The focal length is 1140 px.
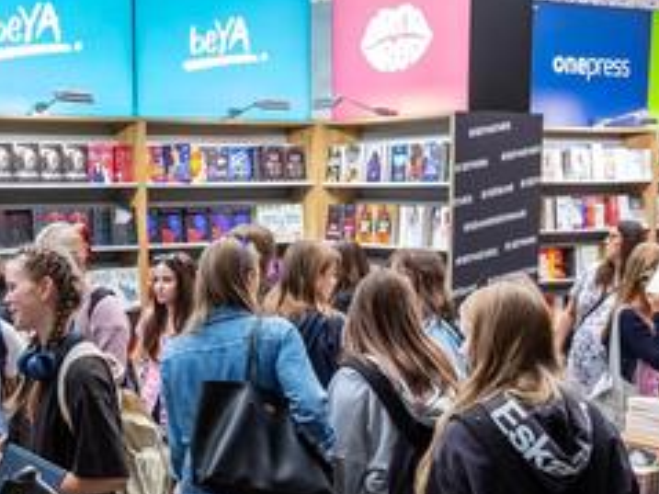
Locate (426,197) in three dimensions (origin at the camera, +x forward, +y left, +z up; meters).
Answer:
(8.12, -0.65, 0.33)

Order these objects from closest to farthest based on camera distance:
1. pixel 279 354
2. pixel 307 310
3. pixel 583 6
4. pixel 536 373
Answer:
pixel 536 373
pixel 279 354
pixel 307 310
pixel 583 6

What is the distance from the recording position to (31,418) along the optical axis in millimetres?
3174

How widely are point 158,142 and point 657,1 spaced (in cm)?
835

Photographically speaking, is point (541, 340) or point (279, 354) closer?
point (541, 340)

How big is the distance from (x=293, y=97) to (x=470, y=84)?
138 centimetres

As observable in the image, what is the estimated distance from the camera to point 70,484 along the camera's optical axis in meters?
2.91

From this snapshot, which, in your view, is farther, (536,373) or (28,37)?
(28,37)

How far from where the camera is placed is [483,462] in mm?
2478

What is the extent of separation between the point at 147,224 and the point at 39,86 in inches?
43.6

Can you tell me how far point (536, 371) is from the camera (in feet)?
8.59

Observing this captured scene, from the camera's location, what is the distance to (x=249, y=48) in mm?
8153

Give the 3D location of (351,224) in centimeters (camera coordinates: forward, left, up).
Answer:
(832, -14, 15)

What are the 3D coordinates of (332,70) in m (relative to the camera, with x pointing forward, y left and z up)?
(8.78, 0.00, 1.30)

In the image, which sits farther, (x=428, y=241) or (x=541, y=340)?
(x=428, y=241)

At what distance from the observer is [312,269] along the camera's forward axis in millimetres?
4318

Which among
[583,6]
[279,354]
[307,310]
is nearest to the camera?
[279,354]

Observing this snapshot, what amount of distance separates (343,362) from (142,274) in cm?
400

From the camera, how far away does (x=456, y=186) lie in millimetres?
7562

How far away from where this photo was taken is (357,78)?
853cm

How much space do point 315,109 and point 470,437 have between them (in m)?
6.23

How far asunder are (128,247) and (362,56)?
2348mm

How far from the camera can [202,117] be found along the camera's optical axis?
783cm
